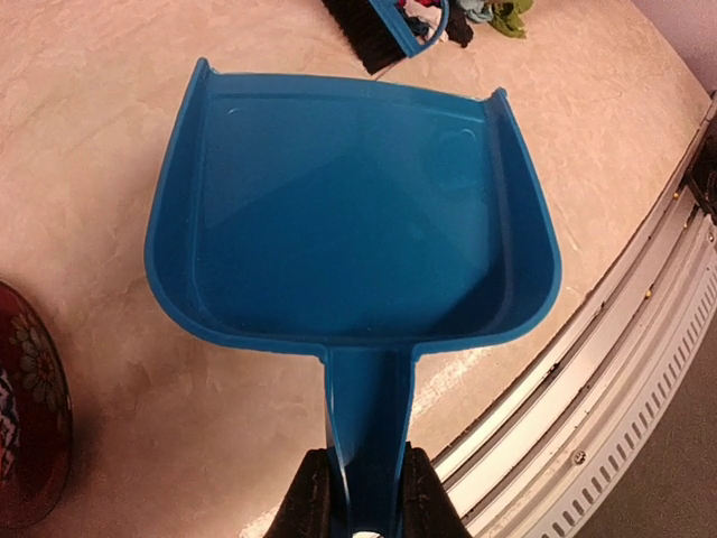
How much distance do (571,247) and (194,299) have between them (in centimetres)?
25.5

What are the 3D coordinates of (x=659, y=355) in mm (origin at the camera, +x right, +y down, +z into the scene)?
(245, 70, 254)

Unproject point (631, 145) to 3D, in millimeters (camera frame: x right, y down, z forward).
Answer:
(257, -118, 301)

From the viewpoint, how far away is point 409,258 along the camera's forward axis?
0.396ft

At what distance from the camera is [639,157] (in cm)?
30.0

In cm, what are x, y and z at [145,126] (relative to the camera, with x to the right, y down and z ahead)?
(-14.2, -9.5, 22.5)

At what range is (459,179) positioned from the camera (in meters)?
0.132

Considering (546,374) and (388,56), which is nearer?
(546,374)

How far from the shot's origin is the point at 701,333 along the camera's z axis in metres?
0.269

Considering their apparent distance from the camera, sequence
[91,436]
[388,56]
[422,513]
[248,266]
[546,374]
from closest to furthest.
[422,513] < [248,266] < [91,436] < [546,374] < [388,56]

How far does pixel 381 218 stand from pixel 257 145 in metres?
0.049

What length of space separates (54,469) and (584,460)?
1.094 feet

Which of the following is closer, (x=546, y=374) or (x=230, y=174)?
(x=230, y=174)

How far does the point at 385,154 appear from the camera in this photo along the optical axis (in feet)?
0.431

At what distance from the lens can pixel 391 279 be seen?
11.8 cm

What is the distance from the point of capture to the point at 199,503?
0.603 ft

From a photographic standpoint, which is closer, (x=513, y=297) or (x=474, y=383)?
(x=513, y=297)

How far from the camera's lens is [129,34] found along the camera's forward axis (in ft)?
0.780

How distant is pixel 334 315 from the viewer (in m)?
0.112

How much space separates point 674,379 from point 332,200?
0.326 metres

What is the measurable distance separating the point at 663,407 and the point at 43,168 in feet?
1.655

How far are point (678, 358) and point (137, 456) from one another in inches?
16.08

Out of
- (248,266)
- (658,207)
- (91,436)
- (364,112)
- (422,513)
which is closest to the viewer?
(422,513)
